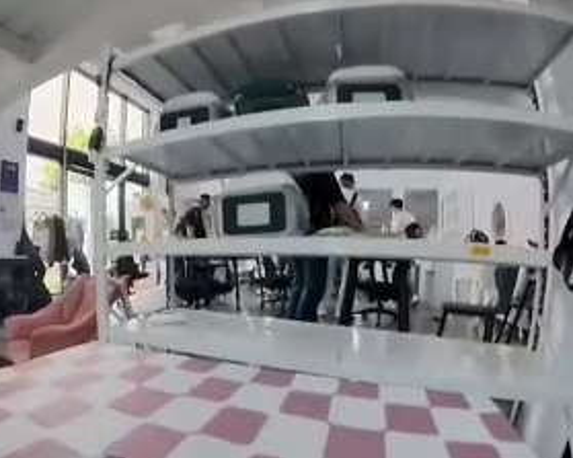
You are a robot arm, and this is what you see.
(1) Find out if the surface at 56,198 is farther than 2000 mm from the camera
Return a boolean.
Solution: true
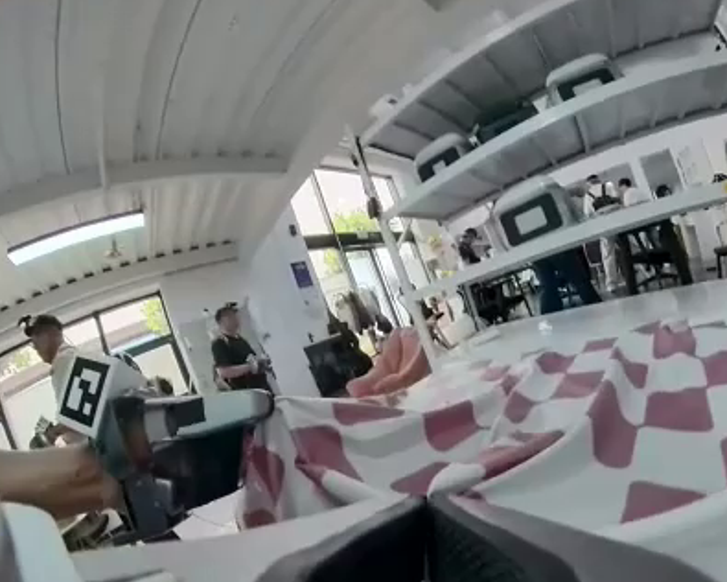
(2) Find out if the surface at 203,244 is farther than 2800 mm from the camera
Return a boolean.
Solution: true
